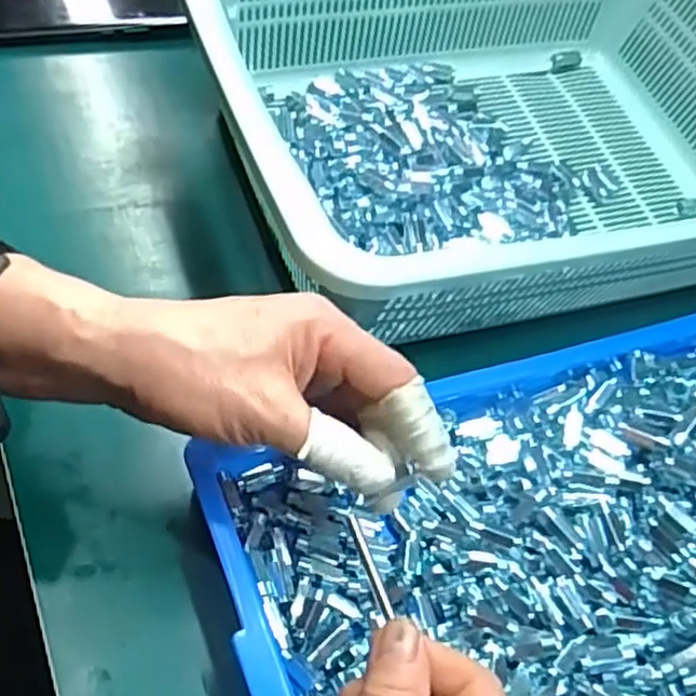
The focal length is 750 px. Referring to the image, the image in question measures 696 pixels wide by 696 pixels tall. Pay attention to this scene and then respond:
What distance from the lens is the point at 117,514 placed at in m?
0.385

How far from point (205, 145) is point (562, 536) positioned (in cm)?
36.3

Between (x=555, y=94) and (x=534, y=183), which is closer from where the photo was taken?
(x=534, y=183)

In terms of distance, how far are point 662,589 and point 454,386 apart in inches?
5.87

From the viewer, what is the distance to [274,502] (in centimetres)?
39.6

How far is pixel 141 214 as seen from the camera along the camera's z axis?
0.509 m

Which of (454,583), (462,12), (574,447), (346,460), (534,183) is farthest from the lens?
(462,12)

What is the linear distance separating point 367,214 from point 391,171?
1.49 inches

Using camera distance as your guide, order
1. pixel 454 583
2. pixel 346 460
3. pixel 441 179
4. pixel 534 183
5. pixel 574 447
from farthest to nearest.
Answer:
pixel 534 183, pixel 441 179, pixel 574 447, pixel 454 583, pixel 346 460

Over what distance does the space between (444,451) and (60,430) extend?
0.705 feet

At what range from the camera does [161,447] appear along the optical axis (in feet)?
1.350

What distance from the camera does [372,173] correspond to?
1.666 feet

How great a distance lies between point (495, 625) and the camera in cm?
36.9

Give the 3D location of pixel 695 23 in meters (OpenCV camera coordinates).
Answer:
(0.268, -0.248, 0.659)

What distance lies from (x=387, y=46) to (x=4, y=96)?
0.962 ft

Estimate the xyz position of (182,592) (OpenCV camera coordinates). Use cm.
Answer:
(-8.7, 12.9, 37.0)

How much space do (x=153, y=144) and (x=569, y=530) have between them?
0.381 metres

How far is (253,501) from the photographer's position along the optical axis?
0.393 metres

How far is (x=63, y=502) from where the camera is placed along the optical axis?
38.0 cm

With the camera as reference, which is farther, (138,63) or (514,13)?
(514,13)

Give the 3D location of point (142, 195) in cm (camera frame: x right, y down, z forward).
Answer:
(-14.2, -10.1, 51.8)

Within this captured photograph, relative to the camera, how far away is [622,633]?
387 mm
